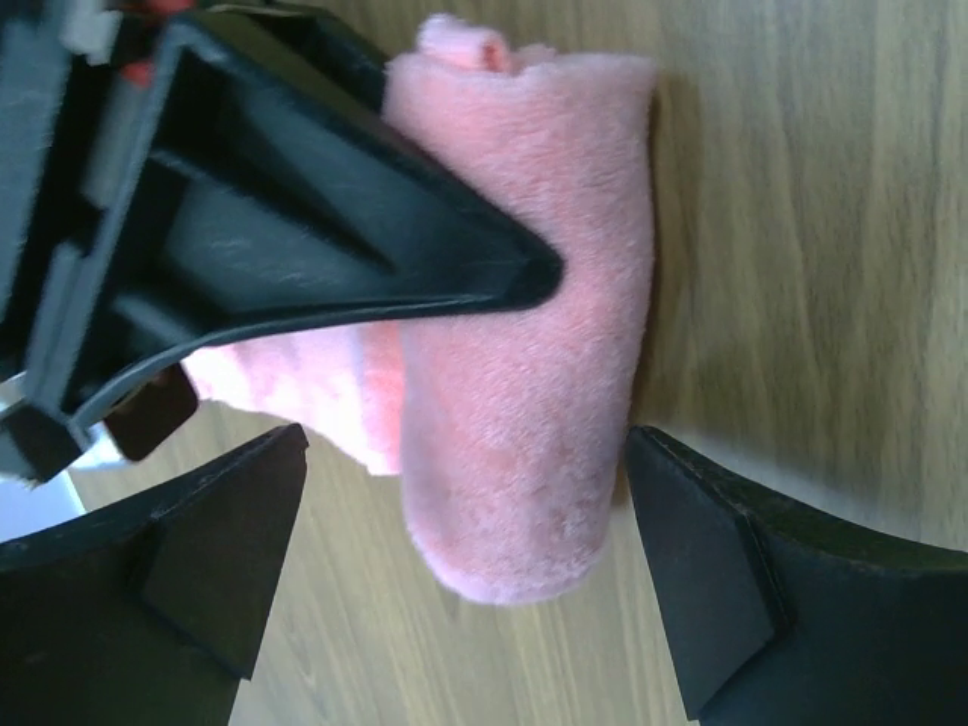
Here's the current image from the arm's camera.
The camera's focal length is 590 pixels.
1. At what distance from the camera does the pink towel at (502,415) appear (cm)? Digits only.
13.7
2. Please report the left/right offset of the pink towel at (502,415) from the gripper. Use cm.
0.9 to the right
